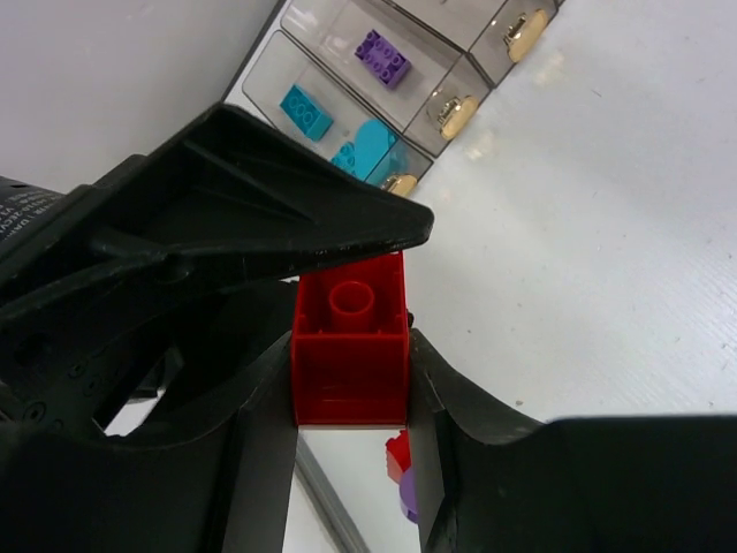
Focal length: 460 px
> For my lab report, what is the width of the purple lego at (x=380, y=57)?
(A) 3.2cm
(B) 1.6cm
(A) 3.2cm
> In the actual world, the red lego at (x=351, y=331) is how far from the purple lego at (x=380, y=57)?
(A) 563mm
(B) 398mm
(B) 398mm
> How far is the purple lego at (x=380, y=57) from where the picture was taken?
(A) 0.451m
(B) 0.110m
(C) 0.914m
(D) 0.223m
(A) 0.451m
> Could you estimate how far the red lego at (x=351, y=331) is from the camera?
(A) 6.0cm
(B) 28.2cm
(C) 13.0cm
(C) 13.0cm
